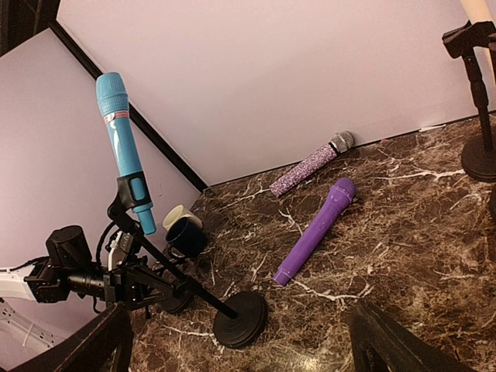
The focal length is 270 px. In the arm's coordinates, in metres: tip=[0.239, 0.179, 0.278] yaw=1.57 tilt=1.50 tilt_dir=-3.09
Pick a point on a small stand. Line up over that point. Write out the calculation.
Small stand: pixel (240, 321)
Going straight down, the gripper lands: below the image
Gap right in the image ≈ -0.191 m
Gap up in the image ≈ 0.192 m
Image right, in the arm's axes = (cos(yaw), sin(yaw)) = (cos(1.57), sin(1.57)) = (0.001, 1.000)
Image up, in the arm's axes = (-sin(yaw), cos(yaw)) = (-1.000, 0.001)
Move = gap right × image right + gap up × image up = -0.191 × (0.001, 1.000) + 0.192 × (-1.000, 0.001) = (-0.192, -0.191) m
Target = tip + move = (0.239, 0.179) + (-0.192, -0.191) = (0.047, -0.012) m
Length of the move = √((-0.192)² + (-0.191)²) = 0.271 m
Lined up to begin with (within 0.02 m)? 0.271 ≥ 0.02, so no
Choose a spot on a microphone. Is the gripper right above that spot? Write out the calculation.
Microphone: pixel (111, 89)
Going straight down, the gripper lands: below the image
Gap right in the image ≈ -0.111 m
Gap up in the image ≈ 0.277 m
Image right, in the arm's axes = (cos(yaw), sin(yaw)) = (cos(1.57), sin(1.57)) = (0.001, 1.000)
Image up, in the arm's axes = (-sin(yaw), cos(yaw)) = (-1.000, 0.001)
Move = gap right × image right + gap up × image up = -0.111 × (0.001, 1.000) + 0.277 × (-1.000, 0.001) = (-0.277, -0.111) m
Target = tip + move = (0.239, 0.179) + (-0.277, -0.111) = (-0.038, 0.068) m
Length of the move = √((-0.277)² + (-0.111)²) = 0.298 m
Lined up (within 0.02 m)? 0.298 ≥ 0.02, so no
